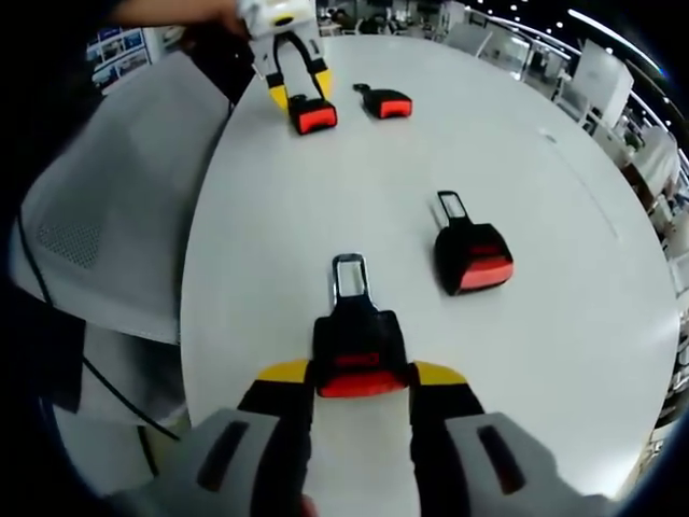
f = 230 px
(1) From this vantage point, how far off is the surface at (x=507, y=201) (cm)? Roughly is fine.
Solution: 19
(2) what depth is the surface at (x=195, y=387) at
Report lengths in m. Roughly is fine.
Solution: 0.12
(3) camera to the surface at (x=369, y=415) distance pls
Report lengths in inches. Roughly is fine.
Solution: 4
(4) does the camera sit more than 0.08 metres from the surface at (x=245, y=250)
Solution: Yes.
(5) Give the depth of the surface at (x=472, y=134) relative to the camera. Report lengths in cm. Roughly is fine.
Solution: 24
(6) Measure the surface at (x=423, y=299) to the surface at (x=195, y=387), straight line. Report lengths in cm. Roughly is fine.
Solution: 17
